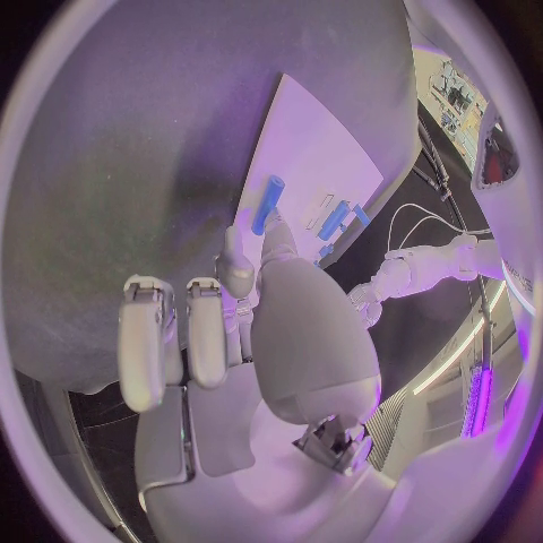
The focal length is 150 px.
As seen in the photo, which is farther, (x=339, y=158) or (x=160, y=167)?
(x=339, y=158)

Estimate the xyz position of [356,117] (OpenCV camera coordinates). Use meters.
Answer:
(0.103, -0.139, 0.121)

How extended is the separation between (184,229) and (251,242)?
8.3cm

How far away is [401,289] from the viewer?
32.5 centimetres

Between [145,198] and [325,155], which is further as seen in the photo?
[325,155]

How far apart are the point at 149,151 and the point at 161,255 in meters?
0.08

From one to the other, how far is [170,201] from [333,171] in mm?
182

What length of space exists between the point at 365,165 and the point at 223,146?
0.24 m

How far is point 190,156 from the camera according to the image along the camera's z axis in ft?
0.26

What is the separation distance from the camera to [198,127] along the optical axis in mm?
69

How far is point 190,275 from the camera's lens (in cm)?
16.4

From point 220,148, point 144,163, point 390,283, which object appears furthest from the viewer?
point 390,283

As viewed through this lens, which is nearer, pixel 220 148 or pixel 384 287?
pixel 220 148

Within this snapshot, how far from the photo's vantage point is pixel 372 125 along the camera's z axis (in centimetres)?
14.1

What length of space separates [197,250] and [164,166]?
79mm

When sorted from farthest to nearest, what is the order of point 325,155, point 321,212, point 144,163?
1. point 321,212
2. point 325,155
3. point 144,163

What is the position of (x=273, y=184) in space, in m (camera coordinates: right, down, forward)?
(0.006, -0.056, 0.118)

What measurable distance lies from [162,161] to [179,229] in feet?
0.17

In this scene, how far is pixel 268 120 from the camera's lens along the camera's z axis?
8.8cm

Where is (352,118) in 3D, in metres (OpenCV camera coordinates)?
(0.094, -0.134, 0.119)

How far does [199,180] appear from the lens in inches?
3.75

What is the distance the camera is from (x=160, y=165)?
0.07 metres

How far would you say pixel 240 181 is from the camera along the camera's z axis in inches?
4.62
